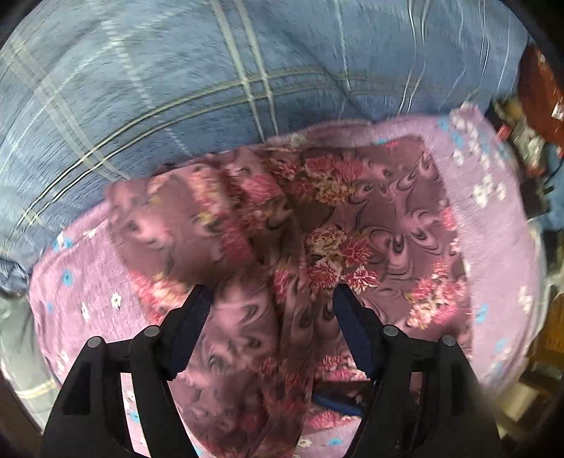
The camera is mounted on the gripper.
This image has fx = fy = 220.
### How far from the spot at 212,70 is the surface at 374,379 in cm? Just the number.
19.5

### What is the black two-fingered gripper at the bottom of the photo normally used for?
It is used for grasping and moving objects.

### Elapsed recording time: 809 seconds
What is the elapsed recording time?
The elapsed recording time is 809 seconds.

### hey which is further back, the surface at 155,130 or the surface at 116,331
surface at 116,331

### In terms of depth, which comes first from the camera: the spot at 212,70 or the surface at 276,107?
spot at 212,70

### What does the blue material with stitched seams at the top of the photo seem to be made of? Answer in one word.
Denim

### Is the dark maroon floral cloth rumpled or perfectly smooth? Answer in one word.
Rumpled

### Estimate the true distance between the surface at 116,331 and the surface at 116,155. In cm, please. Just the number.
18.0

